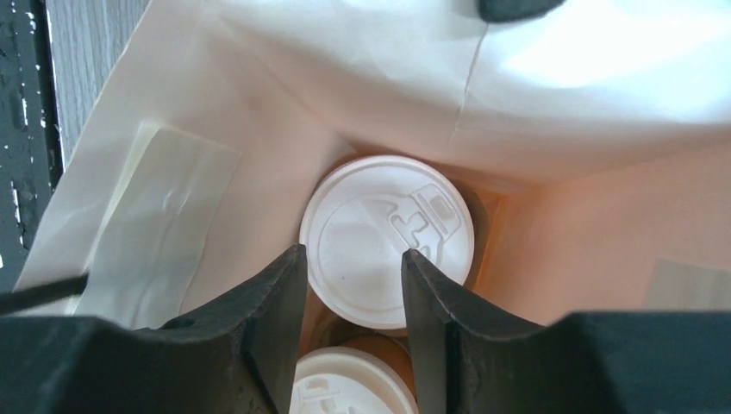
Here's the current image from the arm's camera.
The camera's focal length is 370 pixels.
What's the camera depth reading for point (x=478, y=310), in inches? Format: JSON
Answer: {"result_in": 3.4}
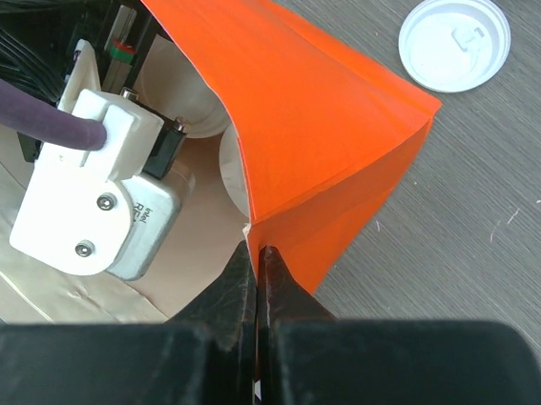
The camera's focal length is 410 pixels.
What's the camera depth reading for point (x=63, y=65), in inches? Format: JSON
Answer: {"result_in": 6.0}
